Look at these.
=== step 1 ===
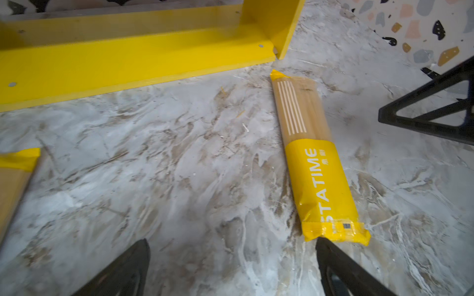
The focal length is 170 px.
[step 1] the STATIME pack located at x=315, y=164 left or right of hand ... right
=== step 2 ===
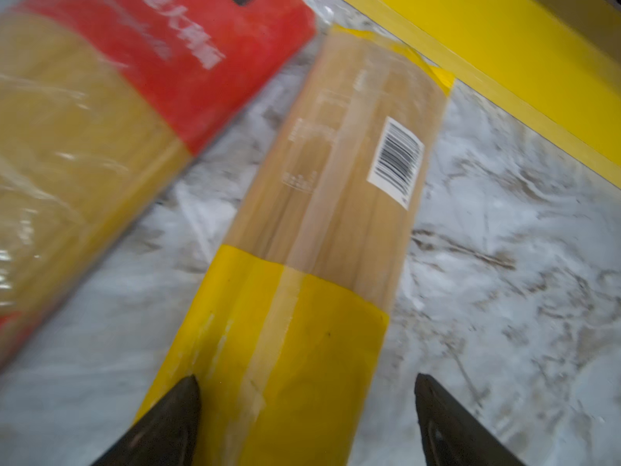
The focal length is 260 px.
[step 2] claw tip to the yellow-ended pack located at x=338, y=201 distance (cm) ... 7.3
